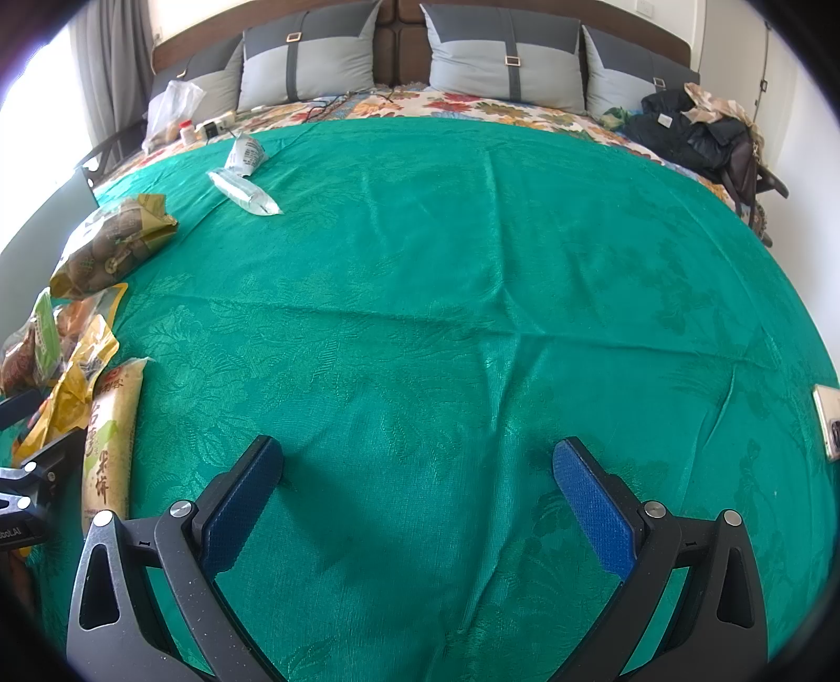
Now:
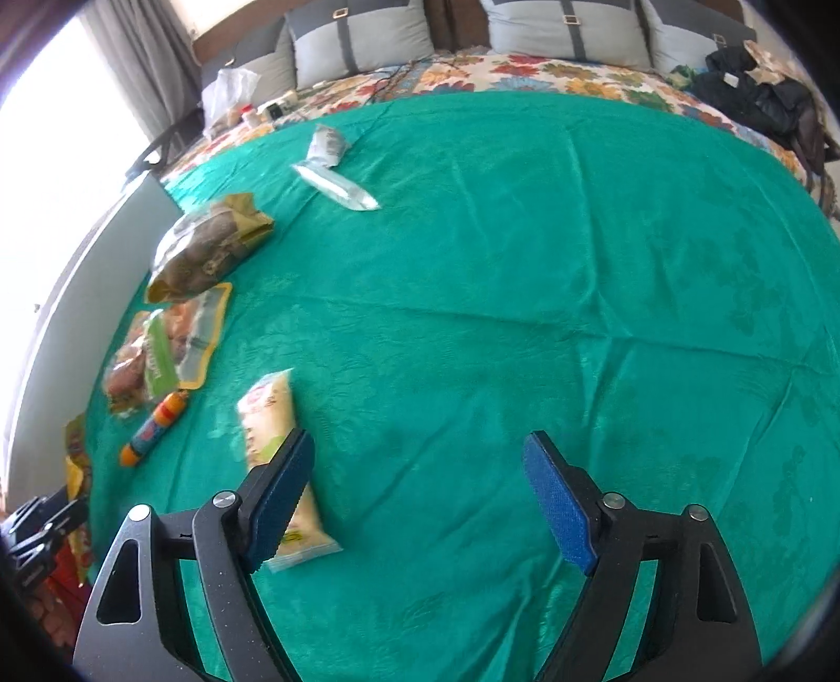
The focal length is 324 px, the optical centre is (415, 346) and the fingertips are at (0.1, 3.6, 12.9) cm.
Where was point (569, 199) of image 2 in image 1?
[479, 207]
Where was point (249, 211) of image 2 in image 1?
[159, 212]
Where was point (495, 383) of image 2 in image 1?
[381, 386]
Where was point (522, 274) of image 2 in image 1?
[420, 274]
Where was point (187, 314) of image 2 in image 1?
[82, 312]
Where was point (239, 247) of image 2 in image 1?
[140, 247]
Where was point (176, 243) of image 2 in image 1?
[84, 236]
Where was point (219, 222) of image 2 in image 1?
[127, 218]
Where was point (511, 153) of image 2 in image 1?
[424, 168]
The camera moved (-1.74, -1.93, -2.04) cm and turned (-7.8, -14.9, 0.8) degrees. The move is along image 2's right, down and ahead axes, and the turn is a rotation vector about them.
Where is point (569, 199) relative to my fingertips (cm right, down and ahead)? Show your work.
Match in image 1: (479, 207)
Lens distortion: too large to triangulate
Depth by eye ≈ 19.7 cm
Right of the camera ≈ 11.1 cm
Down from the camera ≈ -10.6 cm
From the fingertips = (right, down, depth) − fingertips = (11.1, -10.6, 19.7) − (0.1, 3.6, 12.9) = (11.0, -14.2, 6.8) cm
Is that point where the fingertips would close? no
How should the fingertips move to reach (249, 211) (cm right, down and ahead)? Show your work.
Match in image 1: (159, 212)
Lens distortion: too large to triangulate
Depth by eye ≈ 25.0 cm
Right of the camera ≈ -15.2 cm
Down from the camera ≈ -12.4 cm
From the fingertips = (right, down, depth) − fingertips = (-15.2, -12.4, 25.0) − (0.1, 3.6, 12.9) = (-15.3, -16.0, 12.1) cm
Is that point where the fingertips would close? no
